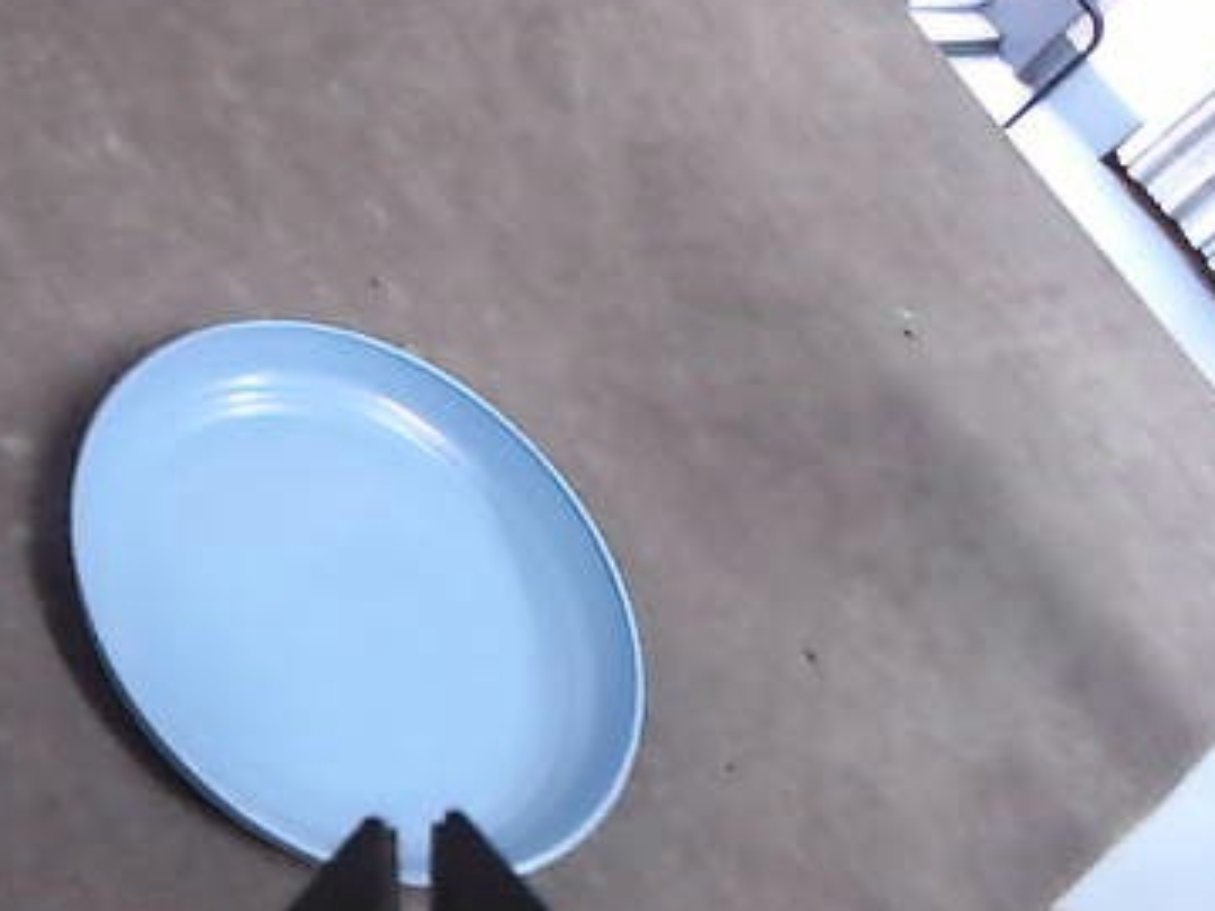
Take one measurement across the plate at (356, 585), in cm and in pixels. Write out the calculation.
Actual size ≈ 19.7 cm
Edges: (123, 376), (583, 836)
Size in pixels = √((583 - 123)² + (836 - 376)²) = 651 px
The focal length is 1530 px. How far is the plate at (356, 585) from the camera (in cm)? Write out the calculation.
Depth = focal length · actual size / size in pixels = 1530 · 19.7 / 651 = 46.3 cm
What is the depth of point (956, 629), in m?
0.678
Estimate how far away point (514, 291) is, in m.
0.650
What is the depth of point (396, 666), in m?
0.485
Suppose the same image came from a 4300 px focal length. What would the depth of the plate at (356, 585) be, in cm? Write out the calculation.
Depth = focal length · actual size / size in pixels = 4300 · 19.7 / 651 = 130.1 cm
